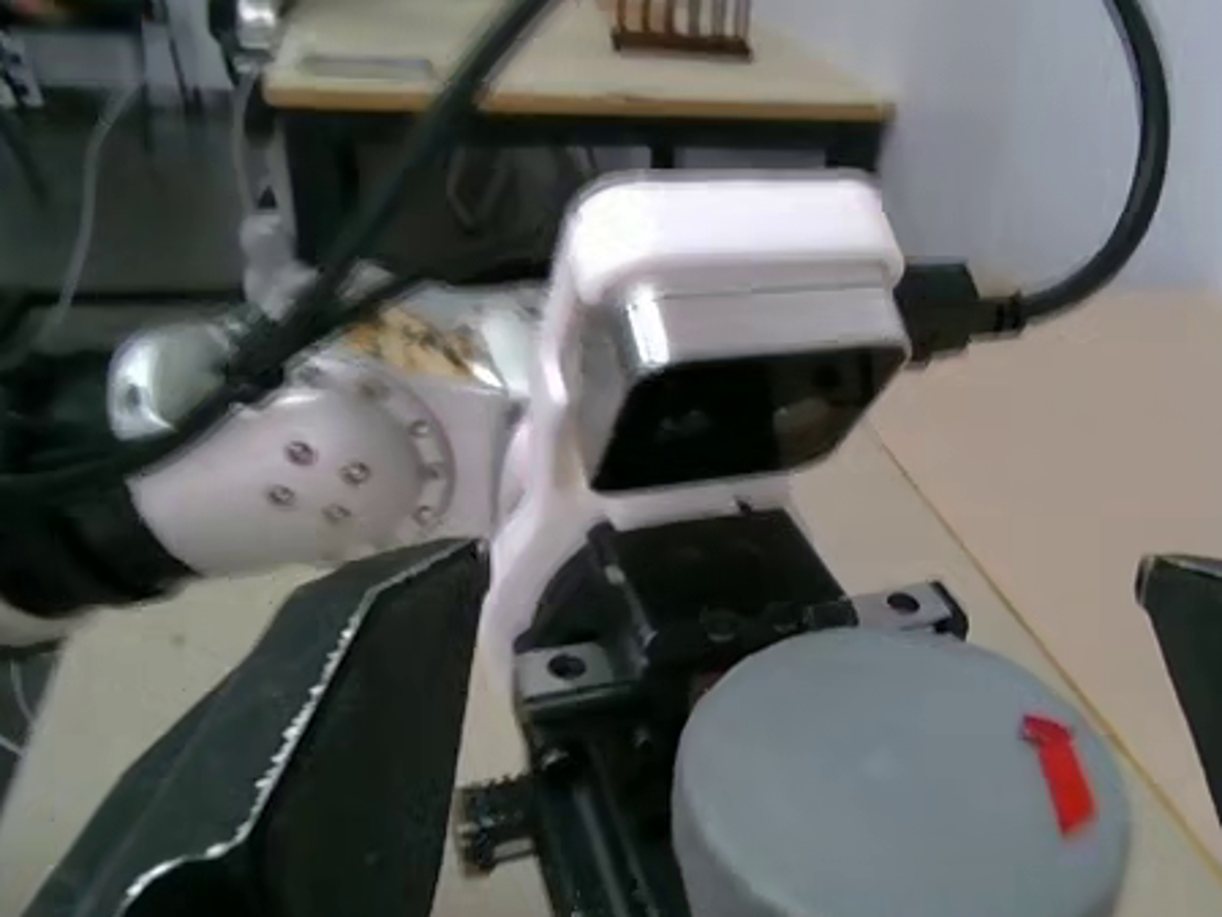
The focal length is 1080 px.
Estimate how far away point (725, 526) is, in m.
0.175
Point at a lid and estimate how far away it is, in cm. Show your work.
Pixel: (891, 804)
Edges: (674, 796), (1127, 856)
Size in pixels = sqrt((1127 - 674)^2 + (856 - 796)^2) = 457 px
True size ≈ 4.4 cm
Distance = focal length * true size / size in pixels = 1080 * 4.4 / 457 = 10.4 cm
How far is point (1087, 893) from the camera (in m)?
0.098
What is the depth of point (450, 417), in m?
0.239
